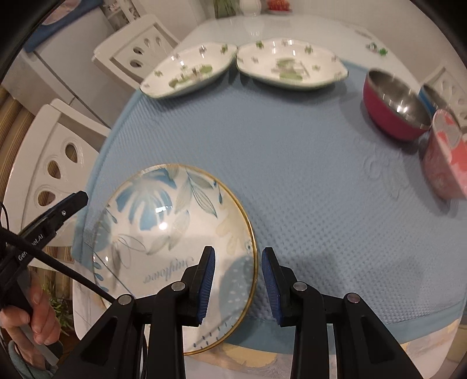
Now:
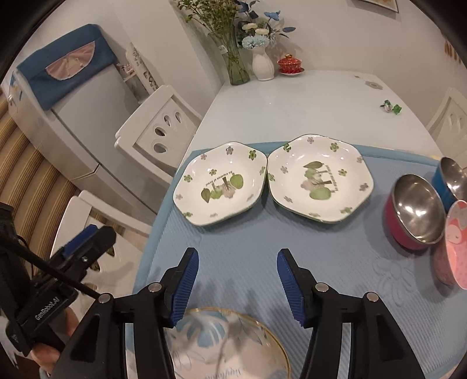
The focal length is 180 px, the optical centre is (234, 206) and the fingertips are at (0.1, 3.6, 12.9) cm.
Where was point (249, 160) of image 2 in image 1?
[220, 54]
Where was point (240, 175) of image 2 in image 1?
[210, 65]
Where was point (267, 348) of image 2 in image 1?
[224, 222]
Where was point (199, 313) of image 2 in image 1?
[142, 179]
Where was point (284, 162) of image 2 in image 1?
[255, 54]
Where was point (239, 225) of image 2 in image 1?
[202, 99]
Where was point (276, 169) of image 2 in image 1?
[246, 57]
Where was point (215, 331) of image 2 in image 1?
[161, 203]
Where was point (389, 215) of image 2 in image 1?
[367, 94]
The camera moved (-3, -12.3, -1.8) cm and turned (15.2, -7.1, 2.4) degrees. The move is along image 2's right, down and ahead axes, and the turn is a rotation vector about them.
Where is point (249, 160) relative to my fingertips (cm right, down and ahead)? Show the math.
Same point in image 1: (220, 54)
Lens distortion: too large to triangulate
Depth by eye ≈ 33.5 cm
Right of the camera = (x - centre x) * depth / focal length = (249 - 234) * 33.5 / 180 = 2.8 cm
Down from the camera = (y - centre y) * depth / focal length = (160 - 206) * 33.5 / 180 = -8.6 cm
Offset = (right, down, depth) - fingertips = (2.8, -8.6, 33.5) - (0.1, 3.6, 12.9) = (2.7, -12.2, 20.6) cm
Between the fingers? no
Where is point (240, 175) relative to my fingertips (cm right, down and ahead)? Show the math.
Same point in image 1: (210, 65)
Lens distortion: too large to triangulate
Depth by eye ≈ 33.8 cm
Right of the camera = (x - centre x) * depth / focal length = (240 - 234) * 33.8 / 180 = 1.1 cm
Down from the camera = (y - centre y) * depth / focal length = (175 - 206) * 33.8 / 180 = -5.8 cm
Offset = (right, down, depth) - fingertips = (1.1, -5.8, 33.8) - (0.1, 3.6, 12.9) = (1.0, -9.4, 20.9) cm
Between the fingers? no
